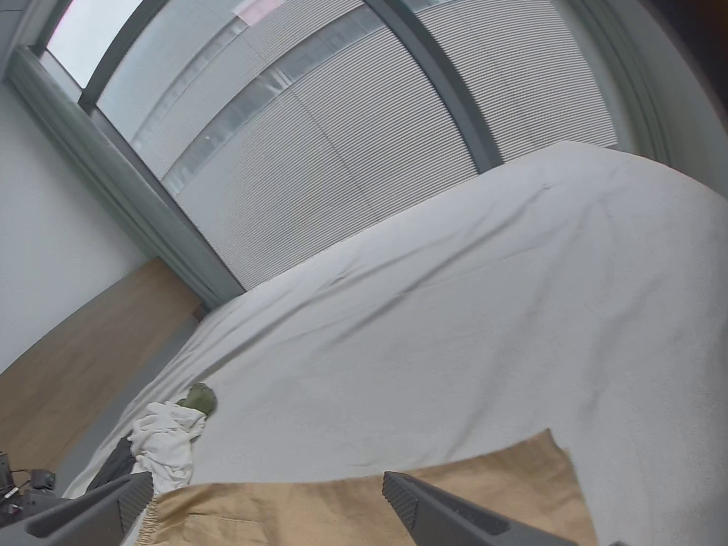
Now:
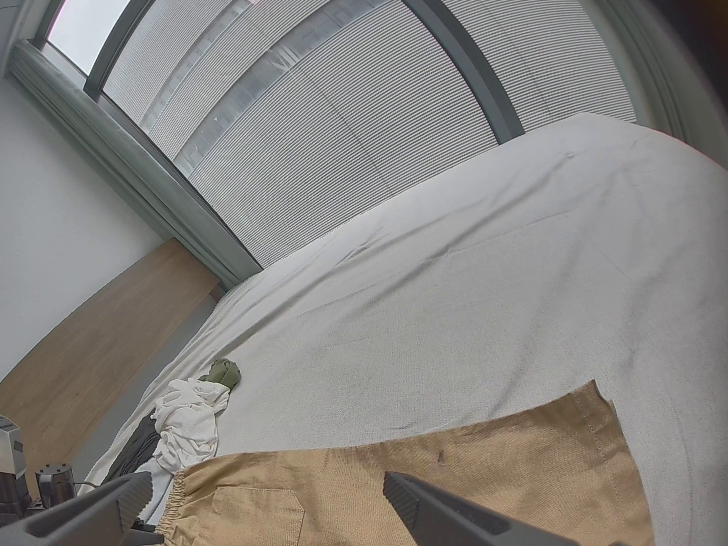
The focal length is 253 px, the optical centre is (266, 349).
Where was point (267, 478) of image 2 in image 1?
[235, 509]
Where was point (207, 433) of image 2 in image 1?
[182, 460]
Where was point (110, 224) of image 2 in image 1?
[95, 240]
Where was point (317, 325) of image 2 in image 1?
[292, 355]
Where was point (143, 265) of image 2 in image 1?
[126, 283]
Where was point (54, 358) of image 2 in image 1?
[34, 374]
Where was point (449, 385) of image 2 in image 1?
[411, 424]
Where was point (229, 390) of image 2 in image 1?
[205, 417]
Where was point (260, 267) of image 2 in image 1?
[243, 290]
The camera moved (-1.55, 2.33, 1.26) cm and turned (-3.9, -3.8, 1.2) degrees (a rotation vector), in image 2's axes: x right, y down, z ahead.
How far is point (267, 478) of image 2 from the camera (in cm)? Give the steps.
Match in image 1: (235, 509)
Lens distortion: too large to triangulate
Depth ≈ 25.9 cm
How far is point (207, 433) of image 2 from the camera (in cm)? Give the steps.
Match in image 1: (182, 460)
Lens distortion: too large to triangulate
Depth ≈ 43.8 cm
